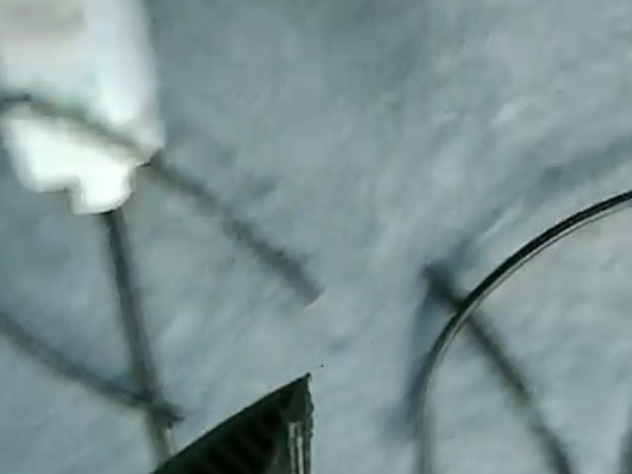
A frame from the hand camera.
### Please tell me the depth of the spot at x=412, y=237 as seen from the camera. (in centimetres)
20.5 centimetres

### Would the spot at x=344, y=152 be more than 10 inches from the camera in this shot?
no

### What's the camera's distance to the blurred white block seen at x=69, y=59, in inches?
8.4 inches

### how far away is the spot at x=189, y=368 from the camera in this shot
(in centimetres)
22.1 centimetres

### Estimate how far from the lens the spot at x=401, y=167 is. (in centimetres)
20.3 centimetres

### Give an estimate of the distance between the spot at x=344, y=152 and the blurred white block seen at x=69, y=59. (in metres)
0.080 metres

